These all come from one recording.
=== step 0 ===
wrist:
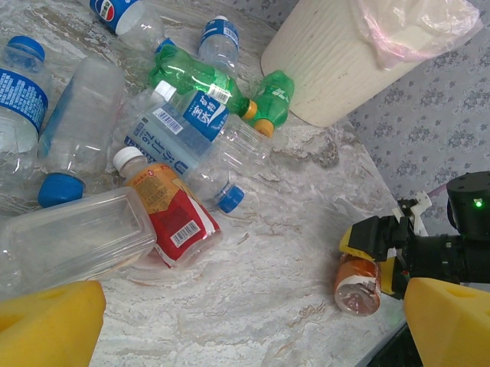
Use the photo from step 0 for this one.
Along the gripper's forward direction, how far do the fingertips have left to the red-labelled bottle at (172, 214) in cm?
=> 15.7 centimeters ahead.
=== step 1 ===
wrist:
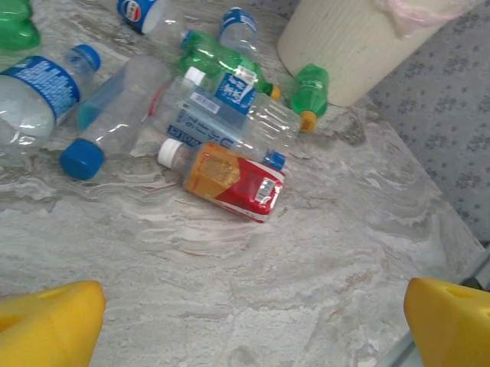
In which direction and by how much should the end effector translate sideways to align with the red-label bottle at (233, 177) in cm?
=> 1.9 centimeters to the left to line up with the red-label bottle at (233, 177).
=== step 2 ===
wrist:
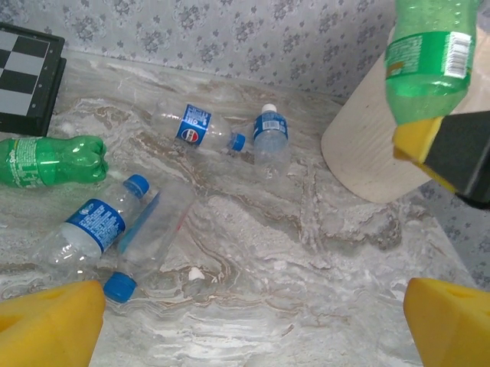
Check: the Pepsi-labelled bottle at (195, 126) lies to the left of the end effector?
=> yep
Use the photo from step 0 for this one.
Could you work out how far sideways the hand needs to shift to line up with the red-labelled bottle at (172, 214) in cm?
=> Close to 7.0 centimeters to the left.
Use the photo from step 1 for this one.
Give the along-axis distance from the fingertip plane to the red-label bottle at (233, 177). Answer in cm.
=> 20.0 centimeters more.
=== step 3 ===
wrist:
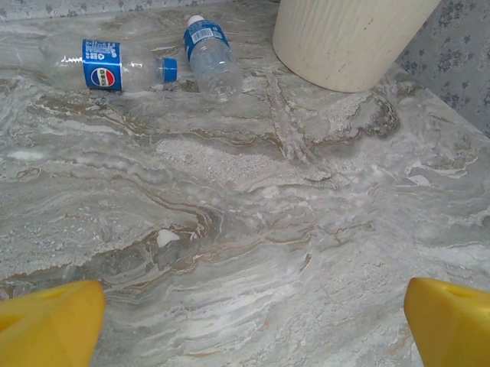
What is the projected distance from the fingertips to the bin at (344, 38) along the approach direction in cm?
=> 41.8 centimeters from the fingertips.
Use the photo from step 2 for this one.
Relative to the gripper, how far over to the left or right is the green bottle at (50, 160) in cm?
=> Around 23.5 centimeters to the left.
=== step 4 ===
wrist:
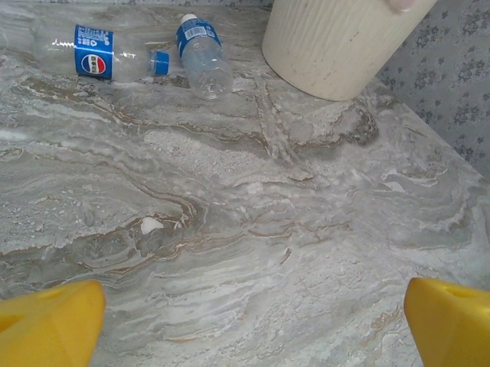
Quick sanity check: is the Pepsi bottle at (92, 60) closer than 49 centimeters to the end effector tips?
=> yep
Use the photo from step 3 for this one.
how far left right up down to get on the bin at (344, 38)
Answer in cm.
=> The move is 13.4 centimeters to the right and 7.6 centimeters up.
